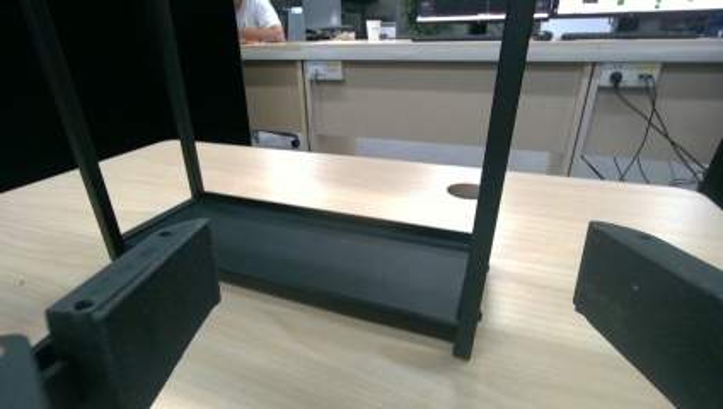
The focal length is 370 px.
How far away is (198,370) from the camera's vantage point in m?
0.140

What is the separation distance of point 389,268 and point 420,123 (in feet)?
2.578

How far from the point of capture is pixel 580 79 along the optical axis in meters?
0.752

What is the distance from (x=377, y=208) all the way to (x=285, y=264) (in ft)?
0.306

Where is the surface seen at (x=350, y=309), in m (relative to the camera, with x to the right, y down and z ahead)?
(-0.005, 0.047, 0.165)

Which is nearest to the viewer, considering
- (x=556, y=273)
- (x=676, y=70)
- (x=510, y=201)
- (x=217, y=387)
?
(x=217, y=387)

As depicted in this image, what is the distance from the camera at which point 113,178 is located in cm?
31.7

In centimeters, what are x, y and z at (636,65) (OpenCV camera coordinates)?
(53.7, -27.1, 71.6)

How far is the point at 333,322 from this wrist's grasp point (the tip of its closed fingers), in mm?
69

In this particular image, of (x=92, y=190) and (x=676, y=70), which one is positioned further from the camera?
(x=676, y=70)

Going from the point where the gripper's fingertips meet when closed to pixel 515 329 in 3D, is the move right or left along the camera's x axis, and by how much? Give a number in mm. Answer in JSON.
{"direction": "right", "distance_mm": 56}

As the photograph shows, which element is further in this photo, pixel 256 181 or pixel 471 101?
pixel 471 101

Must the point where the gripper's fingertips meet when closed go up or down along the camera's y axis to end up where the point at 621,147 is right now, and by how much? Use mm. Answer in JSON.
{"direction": "up", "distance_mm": 127}

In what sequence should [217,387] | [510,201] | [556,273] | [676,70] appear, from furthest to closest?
[676,70]
[510,201]
[556,273]
[217,387]

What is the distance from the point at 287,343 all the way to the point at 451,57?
82.7 cm

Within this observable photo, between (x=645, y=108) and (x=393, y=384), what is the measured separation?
0.862m

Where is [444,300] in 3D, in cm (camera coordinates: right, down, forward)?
(3.8, 4.4, 16.9)

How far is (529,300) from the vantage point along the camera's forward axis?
170mm

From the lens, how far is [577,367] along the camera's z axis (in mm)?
137

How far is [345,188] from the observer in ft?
0.988

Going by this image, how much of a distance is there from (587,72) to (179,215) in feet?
2.671

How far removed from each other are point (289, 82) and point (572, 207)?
89.3 cm

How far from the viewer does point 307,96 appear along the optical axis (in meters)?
1.011

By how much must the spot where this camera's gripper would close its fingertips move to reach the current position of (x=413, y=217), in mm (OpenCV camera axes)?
(27, 2, 144)

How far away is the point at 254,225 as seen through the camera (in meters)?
0.232

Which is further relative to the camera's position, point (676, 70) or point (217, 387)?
point (676, 70)

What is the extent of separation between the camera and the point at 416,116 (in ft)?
3.036
